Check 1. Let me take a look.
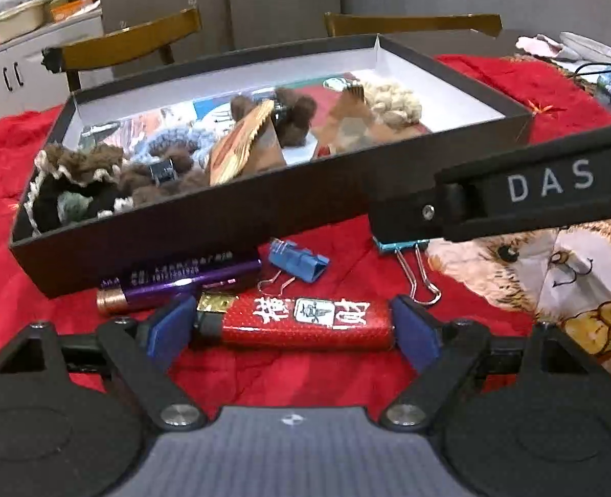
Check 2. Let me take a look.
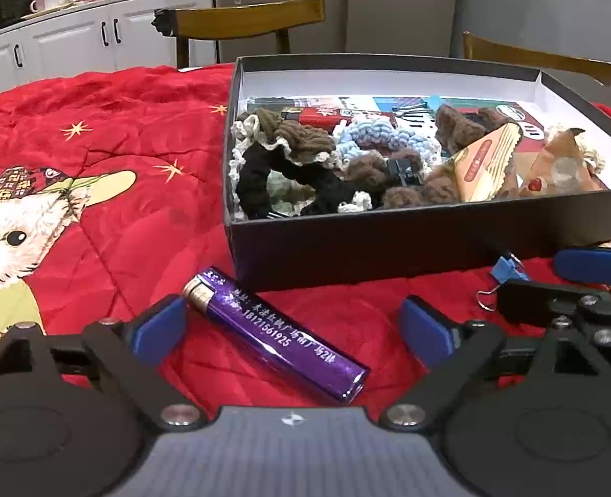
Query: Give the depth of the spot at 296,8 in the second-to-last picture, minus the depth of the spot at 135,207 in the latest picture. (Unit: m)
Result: 1.068
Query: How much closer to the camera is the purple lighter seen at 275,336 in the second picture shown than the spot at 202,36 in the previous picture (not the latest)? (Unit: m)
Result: 1.052
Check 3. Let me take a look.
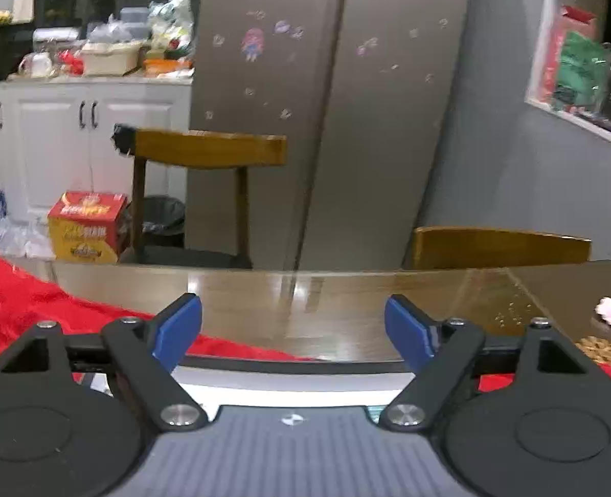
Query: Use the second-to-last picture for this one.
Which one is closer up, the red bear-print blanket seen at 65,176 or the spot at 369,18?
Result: red bear-print blanket seen at 65,176
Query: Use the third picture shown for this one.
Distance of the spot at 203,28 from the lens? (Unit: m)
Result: 1.019
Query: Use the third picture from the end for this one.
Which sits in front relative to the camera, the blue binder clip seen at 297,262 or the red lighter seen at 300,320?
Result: red lighter
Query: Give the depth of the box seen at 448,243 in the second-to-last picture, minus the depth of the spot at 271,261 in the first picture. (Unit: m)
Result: -0.026
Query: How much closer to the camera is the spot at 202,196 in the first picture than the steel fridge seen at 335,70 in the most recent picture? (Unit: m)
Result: 1.007
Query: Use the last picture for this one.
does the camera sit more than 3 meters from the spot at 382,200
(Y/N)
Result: N
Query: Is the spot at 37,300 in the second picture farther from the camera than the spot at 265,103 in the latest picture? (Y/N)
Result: N
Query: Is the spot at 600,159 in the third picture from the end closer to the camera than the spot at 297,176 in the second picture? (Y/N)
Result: Y
